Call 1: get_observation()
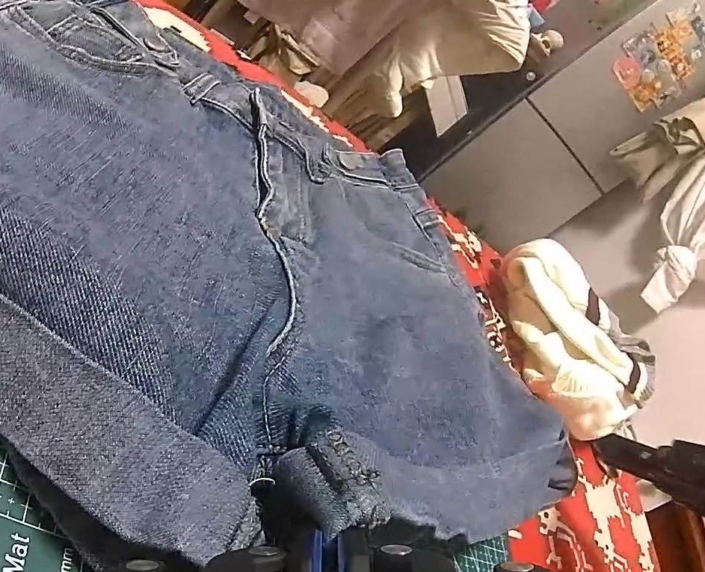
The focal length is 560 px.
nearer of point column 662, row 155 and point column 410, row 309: point column 410, row 309
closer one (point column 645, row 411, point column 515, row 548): point column 515, row 548
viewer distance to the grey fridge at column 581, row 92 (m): 1.65
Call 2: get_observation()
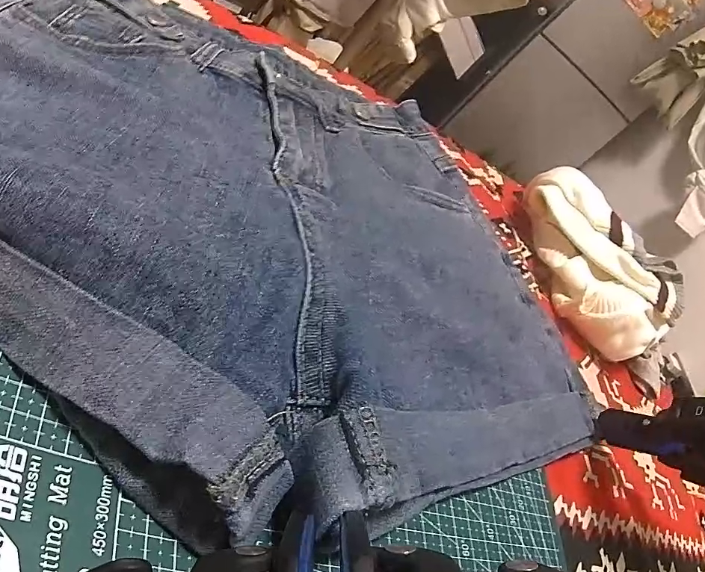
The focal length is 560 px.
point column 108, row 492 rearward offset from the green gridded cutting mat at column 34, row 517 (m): 0.02
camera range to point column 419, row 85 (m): 1.93
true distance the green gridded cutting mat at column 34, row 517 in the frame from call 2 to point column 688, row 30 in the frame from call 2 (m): 2.08
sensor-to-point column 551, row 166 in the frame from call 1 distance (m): 1.84
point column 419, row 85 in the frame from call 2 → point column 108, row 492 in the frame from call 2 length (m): 1.97
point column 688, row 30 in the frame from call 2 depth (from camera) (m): 1.50
